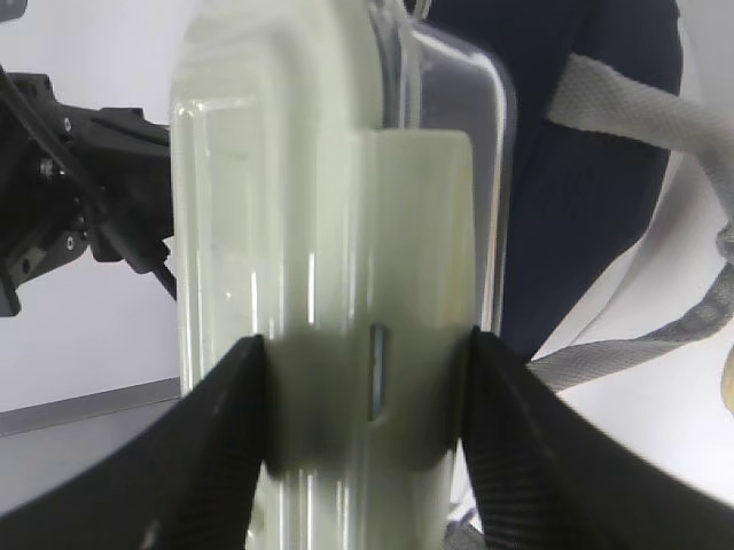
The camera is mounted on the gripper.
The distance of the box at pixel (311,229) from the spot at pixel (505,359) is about 0.04 m.
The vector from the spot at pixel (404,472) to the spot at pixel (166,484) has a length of 0.05 m.
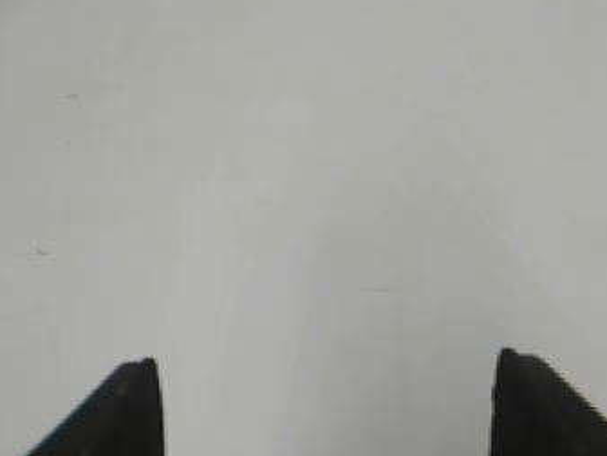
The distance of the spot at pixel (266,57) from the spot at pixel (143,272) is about 0.14 m.
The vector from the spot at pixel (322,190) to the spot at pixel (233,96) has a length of 0.08 m.
